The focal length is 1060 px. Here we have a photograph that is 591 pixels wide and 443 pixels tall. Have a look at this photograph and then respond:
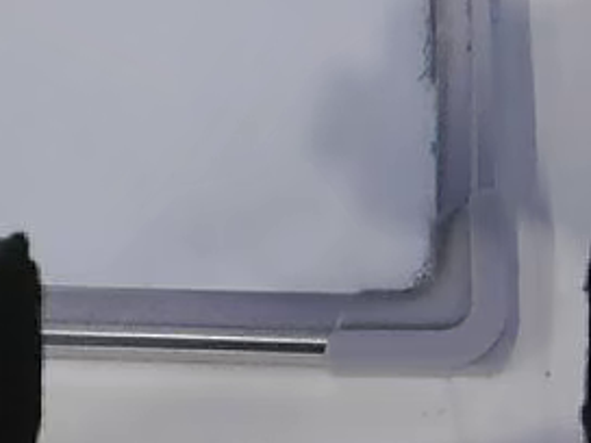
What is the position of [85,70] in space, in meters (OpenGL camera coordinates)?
(-0.064, 0.046, -0.324)

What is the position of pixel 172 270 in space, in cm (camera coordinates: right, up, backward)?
(-3.4, -1.3, -30.2)

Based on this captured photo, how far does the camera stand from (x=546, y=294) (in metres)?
0.294

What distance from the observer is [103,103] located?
0.320 metres

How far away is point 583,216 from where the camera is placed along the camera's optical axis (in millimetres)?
300

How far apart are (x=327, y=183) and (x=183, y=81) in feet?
0.182

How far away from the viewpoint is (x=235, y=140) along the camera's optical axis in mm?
312

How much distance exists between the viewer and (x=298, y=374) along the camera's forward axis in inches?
11.58

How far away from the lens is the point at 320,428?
0.953 feet

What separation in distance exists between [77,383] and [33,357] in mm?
182

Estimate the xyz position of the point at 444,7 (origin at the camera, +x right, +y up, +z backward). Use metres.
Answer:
(0.044, 0.063, -0.310)

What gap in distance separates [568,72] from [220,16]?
0.351ft

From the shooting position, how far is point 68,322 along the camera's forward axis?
29.2 cm

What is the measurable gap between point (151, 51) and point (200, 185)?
47 millimetres

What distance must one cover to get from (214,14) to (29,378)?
221 mm

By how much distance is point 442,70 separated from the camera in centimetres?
30.6

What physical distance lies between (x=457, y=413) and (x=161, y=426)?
7.8cm

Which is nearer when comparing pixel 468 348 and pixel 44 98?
pixel 468 348

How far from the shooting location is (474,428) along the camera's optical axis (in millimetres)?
287
